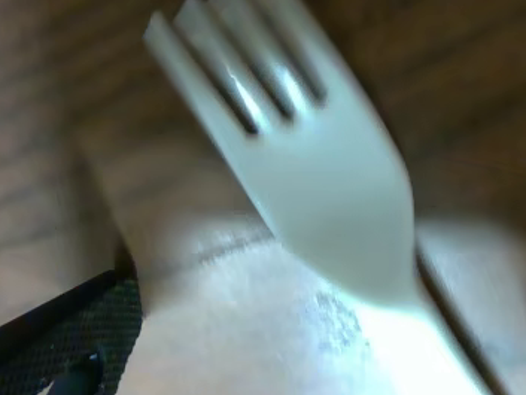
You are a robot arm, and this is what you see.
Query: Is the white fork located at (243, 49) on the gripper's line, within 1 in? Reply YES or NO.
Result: NO
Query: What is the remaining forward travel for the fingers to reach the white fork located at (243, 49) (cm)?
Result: 0.6
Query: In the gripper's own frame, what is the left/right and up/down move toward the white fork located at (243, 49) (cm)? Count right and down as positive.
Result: (-1.5, -5.1)
